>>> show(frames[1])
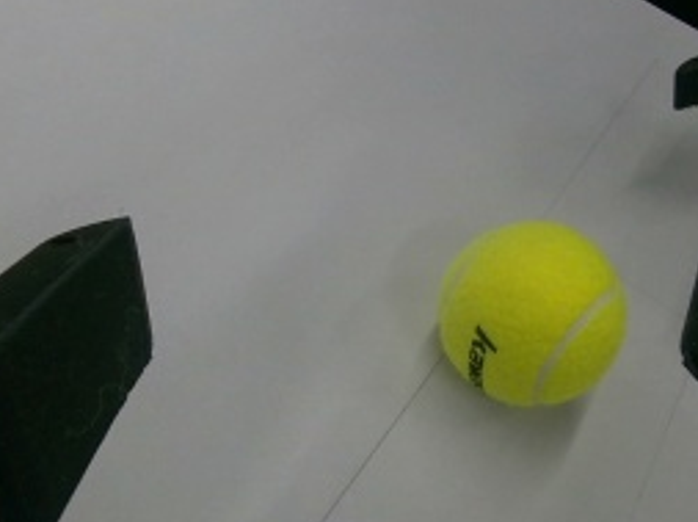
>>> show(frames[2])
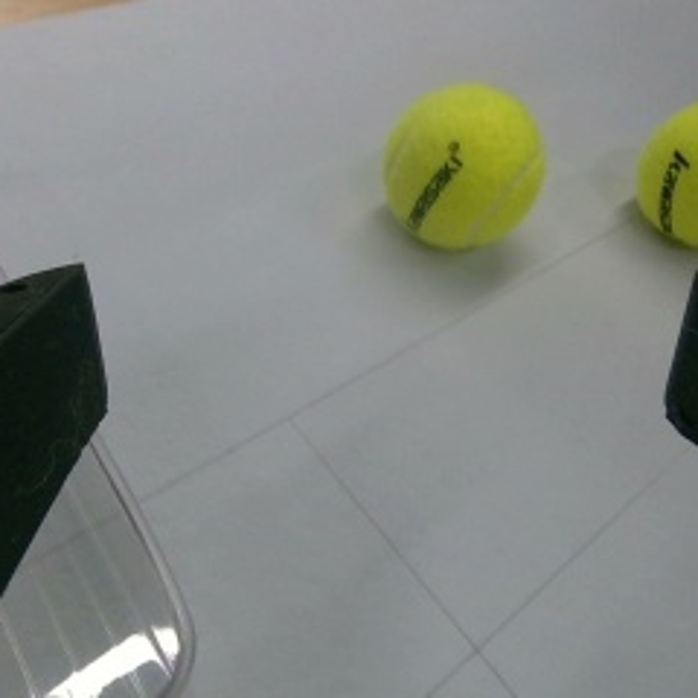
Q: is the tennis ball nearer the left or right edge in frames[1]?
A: right
